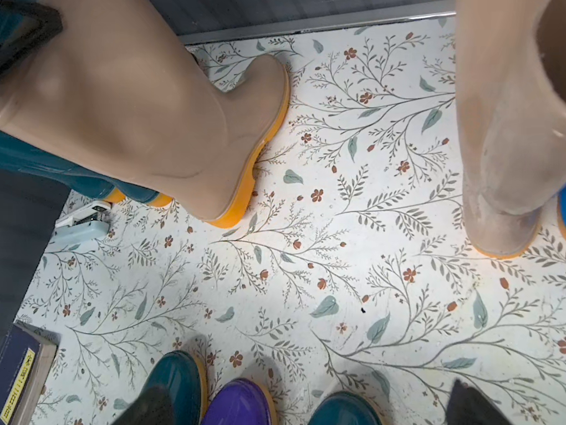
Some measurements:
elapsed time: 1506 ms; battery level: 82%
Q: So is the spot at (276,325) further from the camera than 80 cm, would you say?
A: no
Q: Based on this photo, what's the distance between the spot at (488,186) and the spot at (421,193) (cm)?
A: 19.8 cm
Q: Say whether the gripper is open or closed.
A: It looks open.
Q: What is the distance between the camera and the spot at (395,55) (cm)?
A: 46.1 cm
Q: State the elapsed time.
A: The elapsed time is 1506 ms.
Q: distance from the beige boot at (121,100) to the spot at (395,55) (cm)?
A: 32.5 cm
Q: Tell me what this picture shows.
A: Several rubber boots in beige, teal and purple are on a white surface with a leafy print, along with a small pale blue and white item that looks like a stapler and part of a dark box or book at the left edge.
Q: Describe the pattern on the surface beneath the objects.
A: It has a white background with trailing stems, grey-green leaves and small reddish-brown flowers.
